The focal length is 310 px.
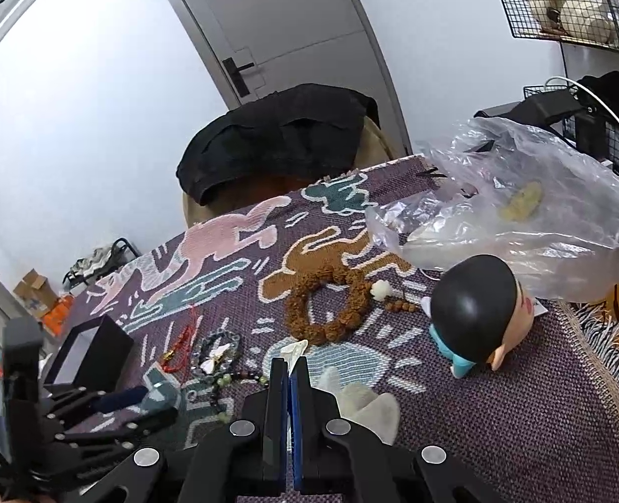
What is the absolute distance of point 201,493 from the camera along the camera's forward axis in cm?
4.6

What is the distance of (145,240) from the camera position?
6.117 feet

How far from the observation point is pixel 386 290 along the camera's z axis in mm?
261

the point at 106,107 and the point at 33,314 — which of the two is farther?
the point at 33,314

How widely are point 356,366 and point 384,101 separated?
169.6 centimetres

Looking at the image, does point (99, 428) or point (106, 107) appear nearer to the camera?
point (99, 428)

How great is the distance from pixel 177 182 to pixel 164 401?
5.465 feet

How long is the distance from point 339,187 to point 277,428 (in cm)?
42.5

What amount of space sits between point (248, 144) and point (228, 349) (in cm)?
53.3

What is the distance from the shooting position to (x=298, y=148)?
0.652 meters

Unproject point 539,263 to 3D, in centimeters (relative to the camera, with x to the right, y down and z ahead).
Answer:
(15.2, 0.2, 16.1)

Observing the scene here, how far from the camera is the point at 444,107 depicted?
1077 mm

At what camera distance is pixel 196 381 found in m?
0.277

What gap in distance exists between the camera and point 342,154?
2.078 feet

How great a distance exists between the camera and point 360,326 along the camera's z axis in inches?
10.41

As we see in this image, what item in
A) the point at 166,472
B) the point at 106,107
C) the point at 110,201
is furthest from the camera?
the point at 110,201

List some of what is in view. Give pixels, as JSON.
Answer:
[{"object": "sheer pouch", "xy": [361, 408]}]

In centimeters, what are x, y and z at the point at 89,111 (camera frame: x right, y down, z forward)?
(-125.6, -88.7, 133.3)
